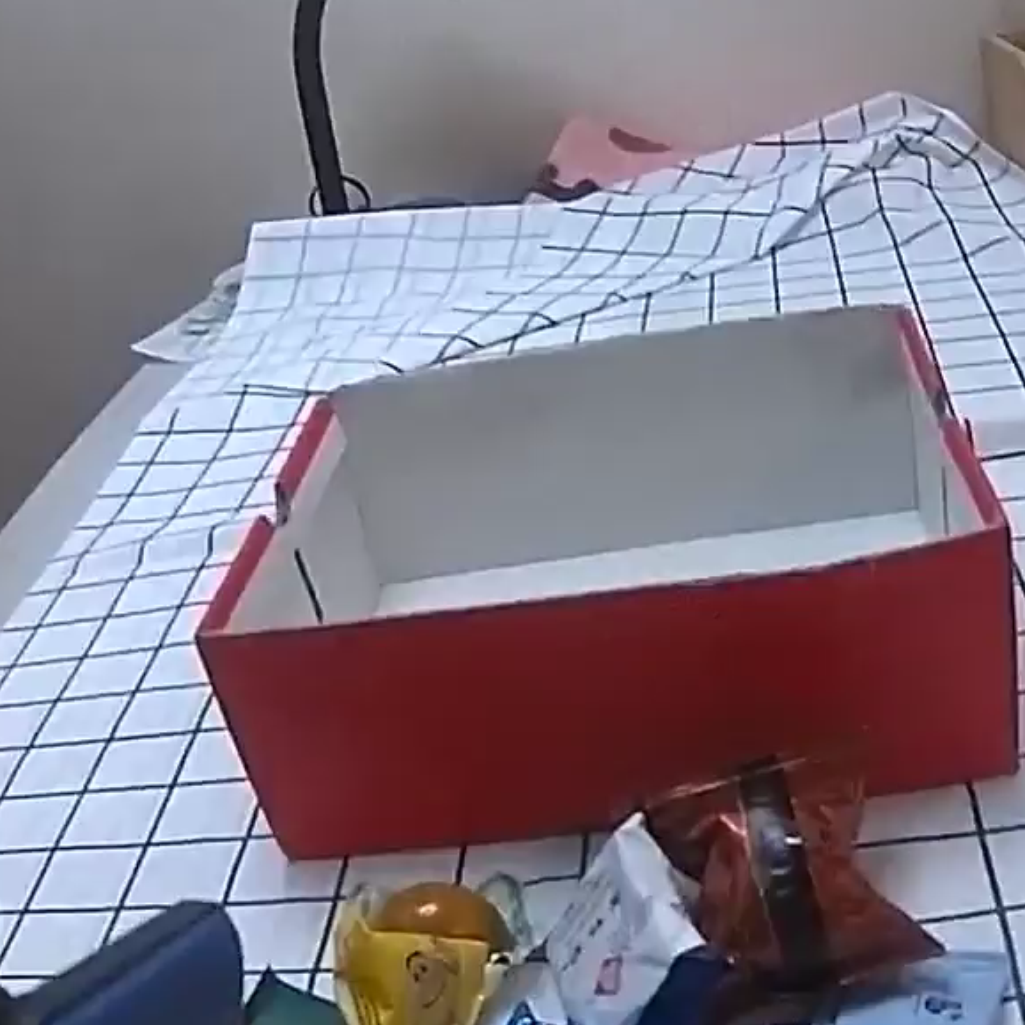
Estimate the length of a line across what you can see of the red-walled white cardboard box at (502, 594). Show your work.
Actual size ≈ 27.8 cm
Opposite edges: (199, 630), (1009, 534)
Size in pixels = sqrt((1009 - 199)^2 + (630 - 534)^2) = 816 px
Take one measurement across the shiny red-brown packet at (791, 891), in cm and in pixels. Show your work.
Actual size ≈ 7.5 cm
Opposite edges: (748, 767), (829, 996)
Size in pixels = sqrt((829 - 748)^2 + (996 - 767)^2) = 243 px
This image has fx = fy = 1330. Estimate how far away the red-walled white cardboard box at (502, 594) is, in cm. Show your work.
Depth = focal length * actual size / size in pixels = 1330 * 27.8 / 816 = 45.3 cm
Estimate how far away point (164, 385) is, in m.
0.984
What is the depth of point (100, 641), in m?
0.660
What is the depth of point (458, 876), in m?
0.473
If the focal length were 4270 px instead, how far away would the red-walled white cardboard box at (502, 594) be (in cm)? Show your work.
Depth = focal length * actual size / size in pixels = 4270 * 27.8 / 816 = 145.5 cm
